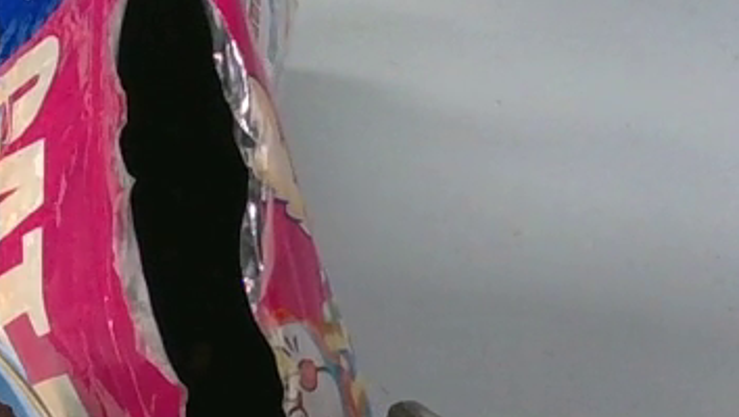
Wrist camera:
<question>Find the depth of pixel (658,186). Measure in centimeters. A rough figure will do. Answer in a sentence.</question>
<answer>Seen from the camera, pixel (658,186) lies at a depth of 57 centimeters.</answer>
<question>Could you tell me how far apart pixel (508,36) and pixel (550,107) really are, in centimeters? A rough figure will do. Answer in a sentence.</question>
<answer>The segment joining pixel (508,36) and pixel (550,107) has a length of 5 centimeters.</answer>
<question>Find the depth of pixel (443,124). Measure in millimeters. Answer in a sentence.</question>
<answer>Seen from the camera, pixel (443,124) lies at a depth of 521 millimeters.</answer>
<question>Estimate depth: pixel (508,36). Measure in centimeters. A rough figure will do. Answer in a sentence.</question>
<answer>Along the camera's viewing axis, pixel (508,36) is 55 centimeters out.</answer>
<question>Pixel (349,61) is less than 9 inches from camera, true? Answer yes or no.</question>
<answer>no</answer>
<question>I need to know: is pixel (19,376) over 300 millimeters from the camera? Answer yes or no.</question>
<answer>no</answer>
